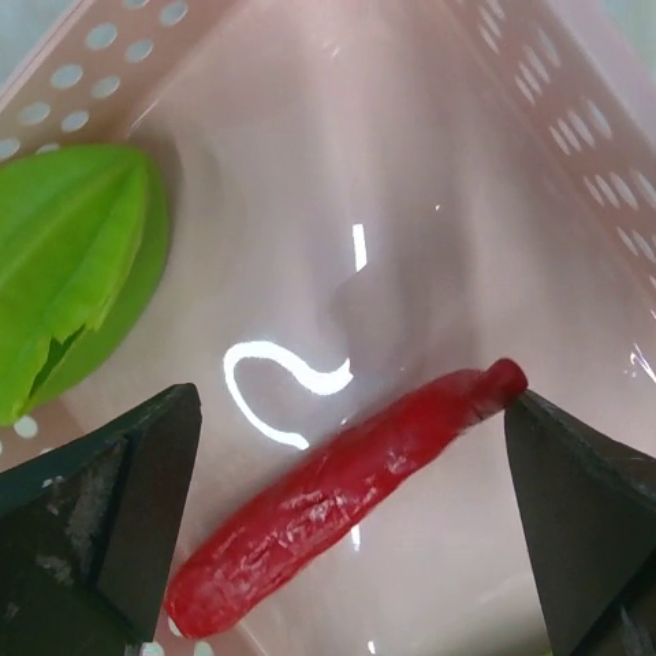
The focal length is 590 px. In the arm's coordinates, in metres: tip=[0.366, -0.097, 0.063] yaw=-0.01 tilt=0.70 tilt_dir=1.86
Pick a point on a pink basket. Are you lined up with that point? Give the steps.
Pink basket: pixel (455, 205)
Spot straight below the gripper: (381, 361)
Gap right in the image ≈ 0.023 m
Gap up in the image ≈ 0.049 m
Image right, in the arm's axes = (cos(yaw), sin(yaw)) = (cos(-0.01), sin(-0.01)) = (1.000, -0.010)
Image up, in the arm's axes = (-sin(yaw), cos(yaw)) = (0.010, 1.000)
Move = gap right * image right + gap up * image up = 0.023 * (1.000, -0.010) + 0.049 * (0.010, 1.000) = (0.023, 0.049) m
Goal = tip + move = (0.366, -0.097) + (0.023, 0.049) = (0.389, -0.048) m
Length of the move = sqrt(0.023^2 + 0.049^2) = 0.054 m
Lined up (within 0.02 m)? 0.054 >= 0.02, so no
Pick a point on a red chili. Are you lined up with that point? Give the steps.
Red chili: pixel (302, 513)
Spot straight below the gripper: (381, 361)
Gap right in the image ≈ -0.020 m
Gap up in the image ≈ -0.044 m
Image right, in the arm's axes = (cos(yaw), sin(yaw)) = (cos(-0.01), sin(-0.01)) = (1.000, -0.010)
Image up, in the arm's axes = (-sin(yaw), cos(yaw)) = (0.010, 1.000)
Move = gap right * image right + gap up * image up = -0.020 * (1.000, -0.010) + (-0.044) * (0.010, 1.000) = (-0.020, -0.044) m
Goal = tip + move = (0.366, -0.097) + (-0.020, -0.044) = (0.346, -0.141) m
Length of the move = sqrt((-0.020)^2 + (-0.044)^2) = 0.048 m
Lined up (within 0.02 m)? 0.048 >= 0.02, so no
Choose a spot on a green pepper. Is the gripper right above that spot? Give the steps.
Green pepper: pixel (41, 263)
Spot straight below the gripper: (381, 361)
Gap right in the image ≈ -0.086 m
Gap up in the image ≈ 0.034 m
Image right, in the arm's axes = (cos(yaw), sin(yaw)) = (cos(-0.01), sin(-0.01)) = (1.000, -0.010)
Image up, in the arm's axes = (-sin(yaw), cos(yaw)) = (0.010, 1.000)
Move = gap right * image right + gap up * image up = -0.086 * (1.000, -0.010) + 0.034 * (0.010, 1.000) = (-0.086, 0.035) m
Goal = tip + move = (0.366, -0.097) + (-0.086, 0.035) = (0.280, -0.062) m
Length of the move = sqrt((-0.086)^2 + 0.035^2) = 0.093 m
Lined up (within 0.02 m)? 0.093 >= 0.02, so no
